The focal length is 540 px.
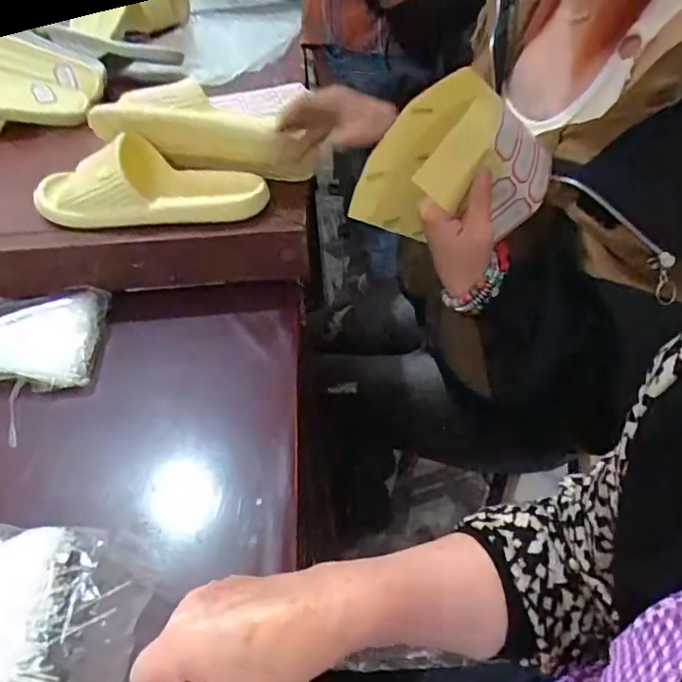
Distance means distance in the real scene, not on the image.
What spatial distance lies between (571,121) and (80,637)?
1.837 feet

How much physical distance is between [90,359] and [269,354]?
0.178 m

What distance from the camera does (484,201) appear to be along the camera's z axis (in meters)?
0.440

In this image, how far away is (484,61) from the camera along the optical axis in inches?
28.21

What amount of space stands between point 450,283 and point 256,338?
0.210m

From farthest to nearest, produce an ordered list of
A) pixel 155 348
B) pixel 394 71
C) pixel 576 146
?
pixel 394 71, pixel 155 348, pixel 576 146

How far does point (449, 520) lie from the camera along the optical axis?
50.92 inches

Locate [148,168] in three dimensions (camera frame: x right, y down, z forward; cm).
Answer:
(-23.1, -20.7, 65.2)

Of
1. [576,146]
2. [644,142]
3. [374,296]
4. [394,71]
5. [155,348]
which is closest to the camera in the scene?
[644,142]

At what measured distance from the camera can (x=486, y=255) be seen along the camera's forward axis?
456 mm

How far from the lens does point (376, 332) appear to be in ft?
2.792

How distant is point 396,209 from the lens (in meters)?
0.524

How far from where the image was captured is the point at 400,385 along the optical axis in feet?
2.936

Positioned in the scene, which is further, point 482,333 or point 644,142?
point 482,333

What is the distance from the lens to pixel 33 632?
13.52 inches

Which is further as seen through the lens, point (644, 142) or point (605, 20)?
point (605, 20)

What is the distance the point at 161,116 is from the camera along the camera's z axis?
608mm

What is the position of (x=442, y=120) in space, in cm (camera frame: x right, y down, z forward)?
(8.8, -19.0, 47.0)

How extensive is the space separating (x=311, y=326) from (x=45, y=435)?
42.6cm

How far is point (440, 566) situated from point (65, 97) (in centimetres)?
89.5

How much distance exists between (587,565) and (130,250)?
19.53 inches

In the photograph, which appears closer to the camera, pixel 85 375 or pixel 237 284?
pixel 85 375

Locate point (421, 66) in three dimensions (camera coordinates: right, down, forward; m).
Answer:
(0.146, -0.502, 0.994)
